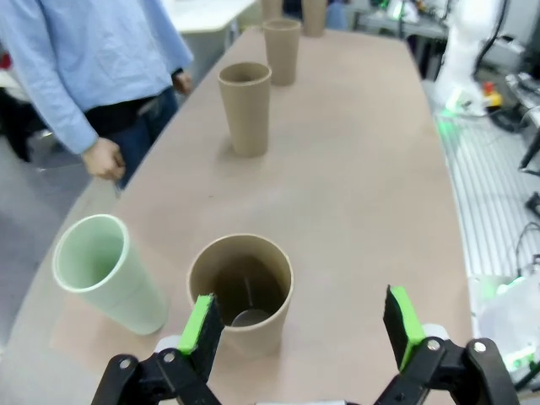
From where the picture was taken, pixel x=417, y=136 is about 60.6 cm away.
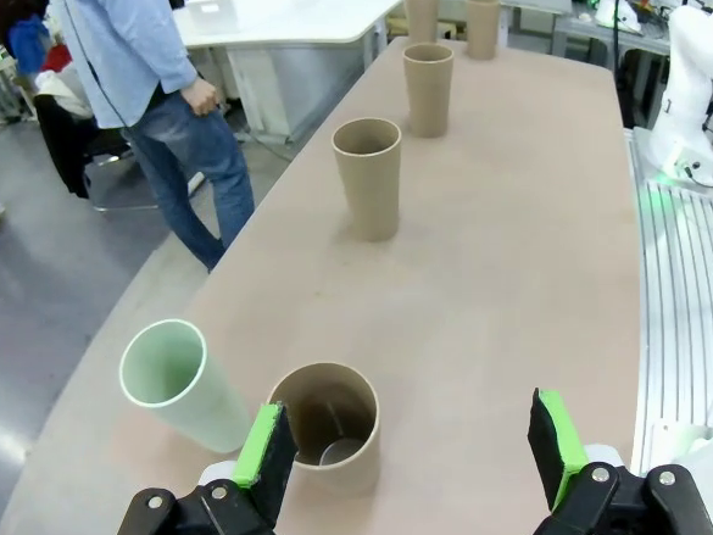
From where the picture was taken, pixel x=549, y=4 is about 160.5 cm away.
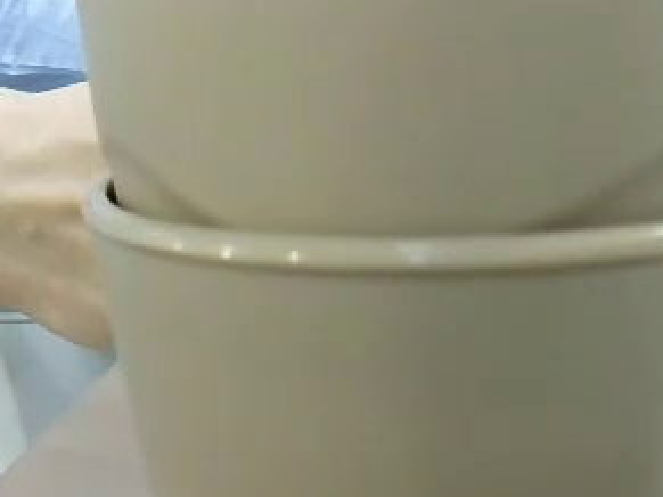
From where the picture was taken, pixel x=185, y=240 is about 6.8 cm away.
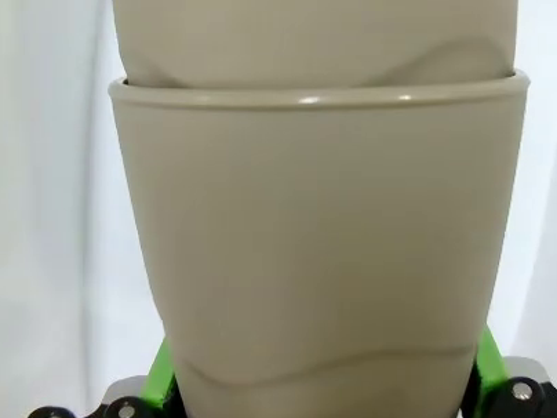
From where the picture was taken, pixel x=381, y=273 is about 7.4 cm away.
